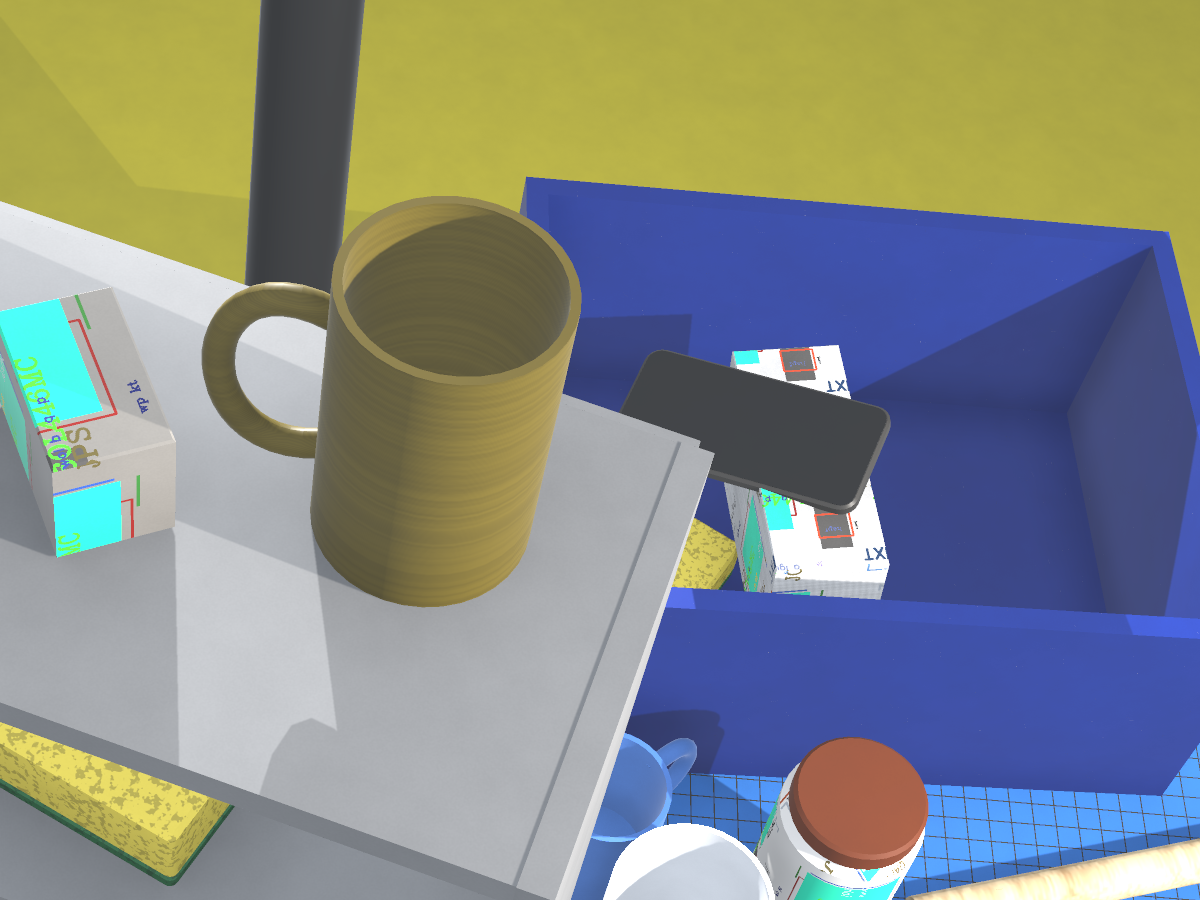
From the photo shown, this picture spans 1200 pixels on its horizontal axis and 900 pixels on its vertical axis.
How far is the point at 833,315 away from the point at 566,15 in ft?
5.695

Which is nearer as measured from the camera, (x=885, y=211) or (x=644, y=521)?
(x=644, y=521)

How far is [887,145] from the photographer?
3.031 m

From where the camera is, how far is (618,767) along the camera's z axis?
1253 mm

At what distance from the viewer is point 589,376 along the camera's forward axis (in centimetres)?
147.9

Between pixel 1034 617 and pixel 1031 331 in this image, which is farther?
pixel 1031 331

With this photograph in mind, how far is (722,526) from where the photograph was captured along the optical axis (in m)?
1.424

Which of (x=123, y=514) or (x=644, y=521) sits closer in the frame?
(x=123, y=514)

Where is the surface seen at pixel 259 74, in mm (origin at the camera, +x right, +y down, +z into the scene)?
(-166, -183, 1111)

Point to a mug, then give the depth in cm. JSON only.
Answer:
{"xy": [404, 432], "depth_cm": 64.2}

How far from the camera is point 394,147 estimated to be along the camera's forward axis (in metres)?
2.887

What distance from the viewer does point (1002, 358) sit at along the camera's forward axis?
58.18 inches

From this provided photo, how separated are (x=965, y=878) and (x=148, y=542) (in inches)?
28.44

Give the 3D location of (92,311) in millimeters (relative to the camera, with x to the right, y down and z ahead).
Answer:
(-157, -43, 702)

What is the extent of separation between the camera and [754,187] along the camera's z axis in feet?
9.658

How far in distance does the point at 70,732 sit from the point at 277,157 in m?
0.517

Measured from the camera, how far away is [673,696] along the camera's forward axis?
4.092 ft

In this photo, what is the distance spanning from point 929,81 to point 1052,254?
177.3 cm

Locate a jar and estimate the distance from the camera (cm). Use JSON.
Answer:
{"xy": [844, 824], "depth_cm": 115.8}
